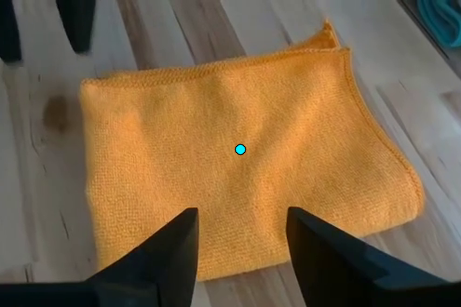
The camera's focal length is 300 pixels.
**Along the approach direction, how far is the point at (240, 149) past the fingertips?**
roughly 10.8 cm

